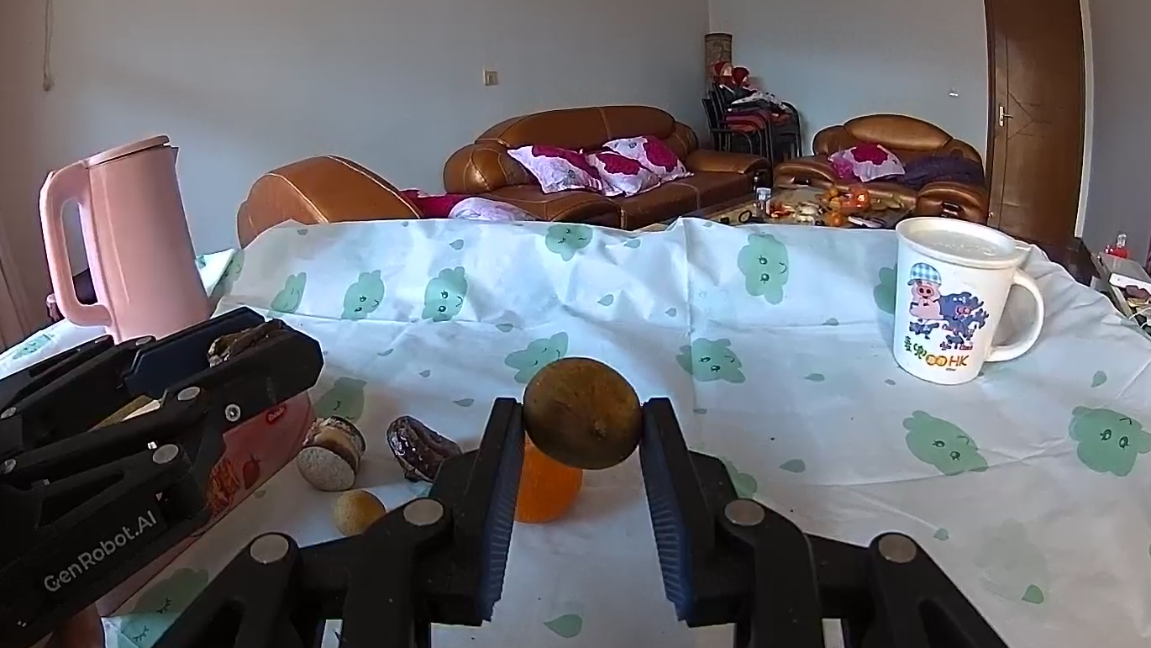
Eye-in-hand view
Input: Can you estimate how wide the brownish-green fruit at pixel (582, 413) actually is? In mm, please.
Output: 27 mm
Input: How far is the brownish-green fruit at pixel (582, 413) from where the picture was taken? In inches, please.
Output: 4.4 in
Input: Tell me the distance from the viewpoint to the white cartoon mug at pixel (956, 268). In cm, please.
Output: 25.8 cm
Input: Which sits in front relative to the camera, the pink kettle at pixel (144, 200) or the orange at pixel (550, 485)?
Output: the orange
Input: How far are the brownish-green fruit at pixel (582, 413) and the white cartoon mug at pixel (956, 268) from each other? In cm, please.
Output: 27.9 cm
